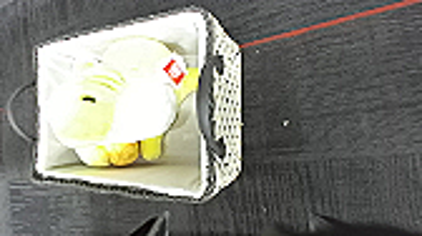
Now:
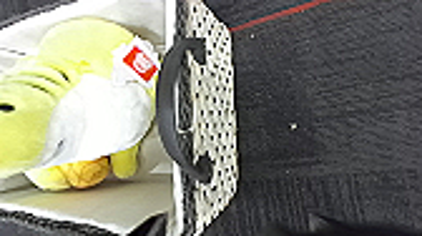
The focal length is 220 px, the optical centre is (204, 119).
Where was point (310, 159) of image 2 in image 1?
[297, 148]
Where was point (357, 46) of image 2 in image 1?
[335, 64]
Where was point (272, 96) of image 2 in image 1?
[270, 99]
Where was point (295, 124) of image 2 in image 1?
[287, 121]
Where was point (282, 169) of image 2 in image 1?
[276, 156]
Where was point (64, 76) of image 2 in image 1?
[121, 78]
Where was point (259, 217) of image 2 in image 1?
[257, 193]
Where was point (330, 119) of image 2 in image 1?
[313, 118]
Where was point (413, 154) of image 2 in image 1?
[371, 145]
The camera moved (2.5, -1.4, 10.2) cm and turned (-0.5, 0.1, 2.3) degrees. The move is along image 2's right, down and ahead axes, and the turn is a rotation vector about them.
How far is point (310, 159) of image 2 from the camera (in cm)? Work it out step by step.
Same point in image 1: (297, 148)
Lens distortion: small
With the camera's turn undone = (297, 148) rotated by (0.5, -0.1, -2.3) degrees = (297, 142)
Parallax in y = 142 - 159 = -17 px
Pixels from centre = 142 - 119 = 23 px
Depth = (focal length · move down - pixels from centre · move ahead) / parallax = (220 · (-1.4) - 23 · 10.2) / (-17) = (-308 - 234.6) / (-17) = -542.6 / (-17) = 31.9 cm
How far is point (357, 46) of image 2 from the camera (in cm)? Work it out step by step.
Same point in image 1: (335, 64)
Lens distortion: small
With the camera's turn undone = (335, 64) rotated by (0.5, -0.1, -2.3) degrees = (332, 57)
Parallax in x = 332 - 357 = -25 px
Pixels from centre = 332 - 204 = 128 px
Depth = (focal length · move right - pixels from centre · move ahead) / parallax = (220 · 2.5 - 128 · 10.2) / (-25) = (550 - 1305.6) / (-25) = -755.6 / (-25) = 30.2 cm
